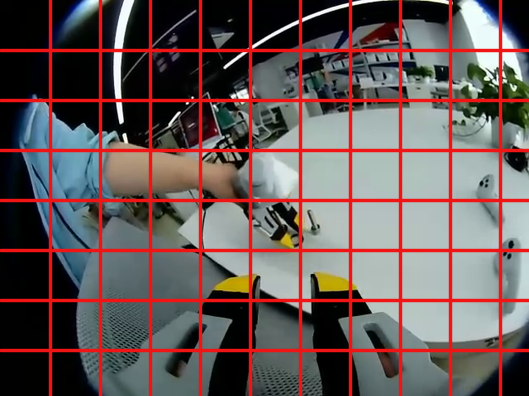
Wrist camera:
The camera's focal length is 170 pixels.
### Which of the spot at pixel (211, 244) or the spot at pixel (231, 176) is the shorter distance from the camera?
the spot at pixel (231, 176)

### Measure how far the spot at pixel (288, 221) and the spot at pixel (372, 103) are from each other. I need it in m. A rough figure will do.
5.05 meters

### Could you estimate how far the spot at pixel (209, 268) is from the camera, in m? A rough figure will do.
0.38 meters

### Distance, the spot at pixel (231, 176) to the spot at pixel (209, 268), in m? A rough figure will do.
0.25 meters

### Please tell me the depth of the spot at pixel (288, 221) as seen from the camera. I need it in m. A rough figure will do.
0.34 meters

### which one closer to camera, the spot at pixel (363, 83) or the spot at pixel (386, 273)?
the spot at pixel (386, 273)

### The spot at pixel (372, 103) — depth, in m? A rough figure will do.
3.75 meters

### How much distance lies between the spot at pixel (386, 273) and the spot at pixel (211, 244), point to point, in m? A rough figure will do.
0.43 meters

